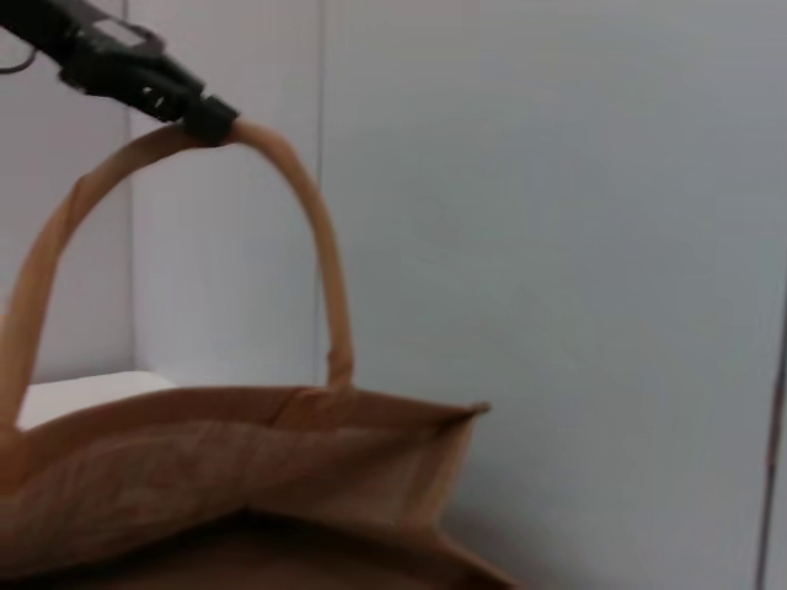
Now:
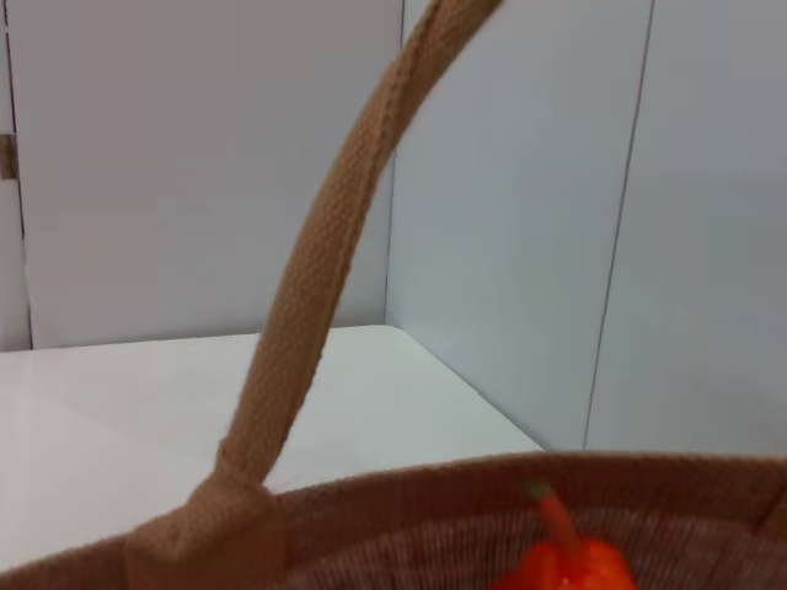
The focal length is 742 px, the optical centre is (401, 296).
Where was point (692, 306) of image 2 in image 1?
[372, 292]
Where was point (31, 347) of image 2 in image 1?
out of view
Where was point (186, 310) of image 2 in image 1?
out of view
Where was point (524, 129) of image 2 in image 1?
[238, 173]
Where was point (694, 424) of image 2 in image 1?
[382, 383]
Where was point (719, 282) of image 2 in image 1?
[387, 269]
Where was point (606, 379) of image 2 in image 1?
[320, 367]
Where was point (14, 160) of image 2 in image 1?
out of view
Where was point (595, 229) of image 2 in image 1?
[301, 246]
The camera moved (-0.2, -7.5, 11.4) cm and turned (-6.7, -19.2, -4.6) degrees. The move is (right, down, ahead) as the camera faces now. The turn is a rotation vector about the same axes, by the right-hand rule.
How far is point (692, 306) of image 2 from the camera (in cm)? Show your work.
In image 1: (372, 292)
Lens distortion: small
With the camera's turn undone = (372, 292) rotated by (6.7, 19.2, 4.6) degrees = (632, 210)
Shift in y = 210 - 306 = -96 px
Pixels from centre = 210 - 296 = -86 px
Depth = (focal length * move down - pixels from centre * move ahead) / shift = (742 * (-7.5) - (-86) * 11.4) / (-96) = (-5565 - (-980.4)) / (-96) = -4584.6 / (-96) = 47.8 cm
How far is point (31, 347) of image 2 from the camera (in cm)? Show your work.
In image 1: out of view, so can't triangulate
Estimated depth ≈ 79.5 cm
